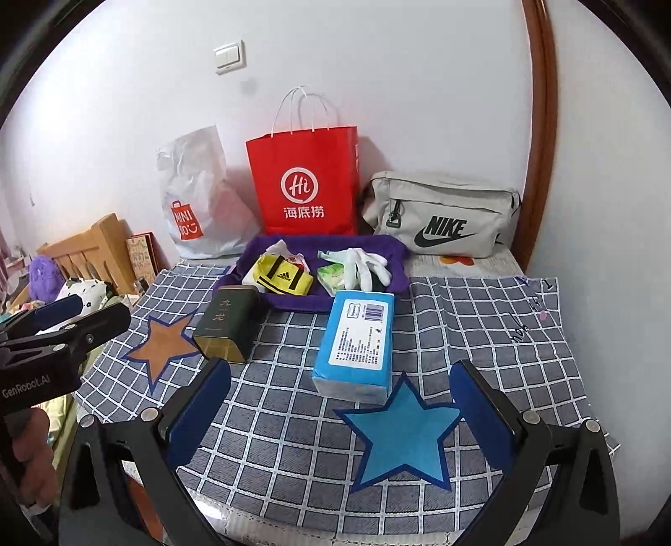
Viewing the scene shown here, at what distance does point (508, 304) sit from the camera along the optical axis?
16.77 inches

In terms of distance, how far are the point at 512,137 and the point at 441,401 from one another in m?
0.653

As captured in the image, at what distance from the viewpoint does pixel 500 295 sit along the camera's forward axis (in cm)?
44.9

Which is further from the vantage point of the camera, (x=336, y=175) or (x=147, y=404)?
(x=336, y=175)

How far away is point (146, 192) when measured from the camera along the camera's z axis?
681 mm

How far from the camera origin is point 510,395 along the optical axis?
283 mm

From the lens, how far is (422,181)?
0.500 m

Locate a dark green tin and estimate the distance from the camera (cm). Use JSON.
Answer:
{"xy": [226, 323], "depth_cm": 35.1}

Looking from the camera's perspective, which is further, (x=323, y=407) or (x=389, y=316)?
(x=389, y=316)

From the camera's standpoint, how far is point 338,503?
207 millimetres

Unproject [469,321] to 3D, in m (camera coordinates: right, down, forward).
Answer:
(0.221, 0.060, 0.404)

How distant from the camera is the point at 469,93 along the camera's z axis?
0.439 meters

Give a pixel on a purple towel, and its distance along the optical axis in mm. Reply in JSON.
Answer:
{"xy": [394, 256], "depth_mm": 513}

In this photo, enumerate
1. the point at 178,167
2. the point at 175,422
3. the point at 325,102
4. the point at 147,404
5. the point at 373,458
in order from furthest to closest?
the point at 325,102 → the point at 178,167 → the point at 147,404 → the point at 373,458 → the point at 175,422

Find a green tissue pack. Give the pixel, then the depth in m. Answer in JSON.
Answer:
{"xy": [331, 276], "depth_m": 0.473}

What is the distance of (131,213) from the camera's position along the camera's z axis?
738 mm

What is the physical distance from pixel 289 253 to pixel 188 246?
28.6cm

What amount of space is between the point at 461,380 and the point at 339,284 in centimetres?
36.2

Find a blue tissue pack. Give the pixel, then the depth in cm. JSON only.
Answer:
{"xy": [360, 340], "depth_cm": 32.2}

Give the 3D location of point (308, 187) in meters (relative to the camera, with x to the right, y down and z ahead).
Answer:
(-0.071, -0.214, 0.530)

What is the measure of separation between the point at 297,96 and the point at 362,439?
69.5cm
